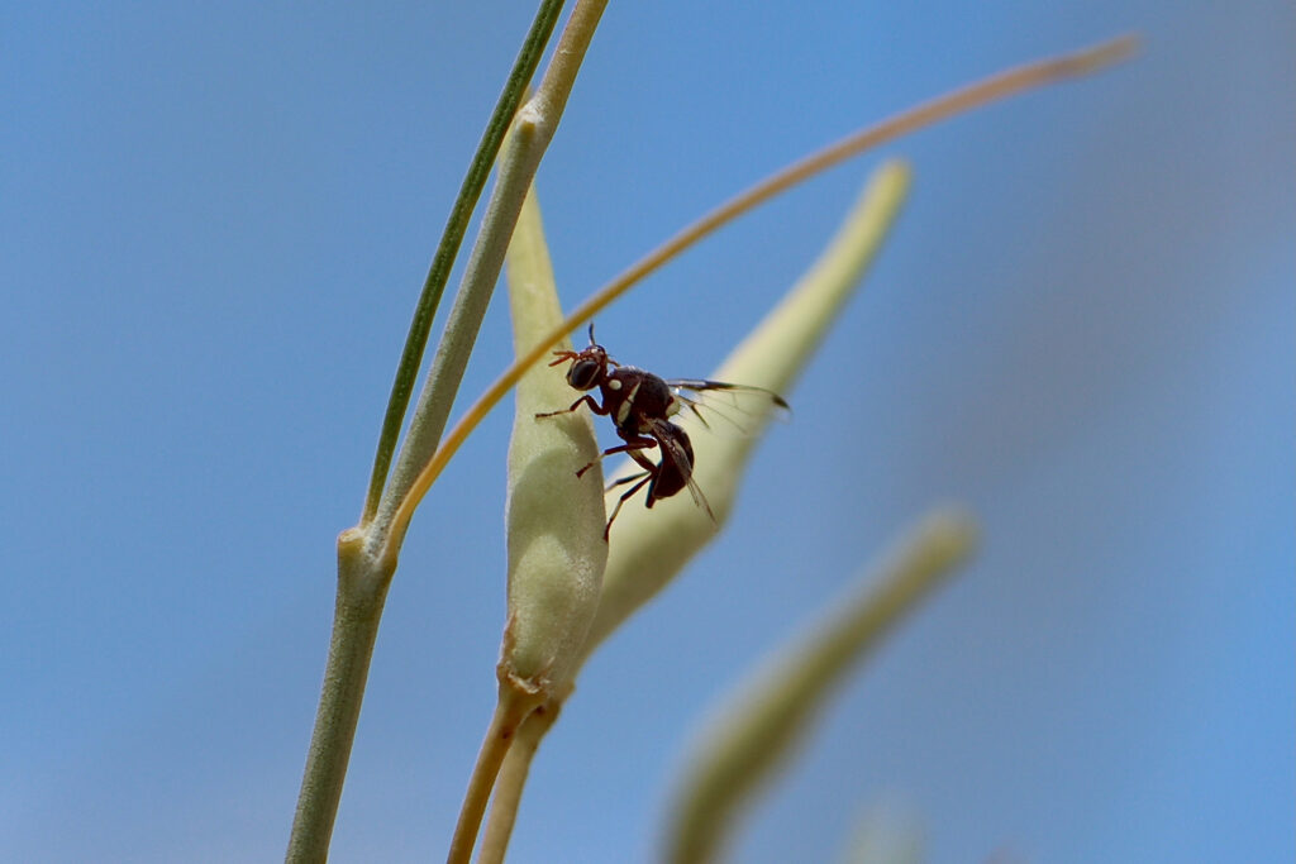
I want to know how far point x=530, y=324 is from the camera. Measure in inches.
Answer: 3.1 inches.
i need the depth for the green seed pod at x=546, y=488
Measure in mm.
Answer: 77 millimetres.
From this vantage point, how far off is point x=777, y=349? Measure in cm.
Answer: 9.0 centimetres.
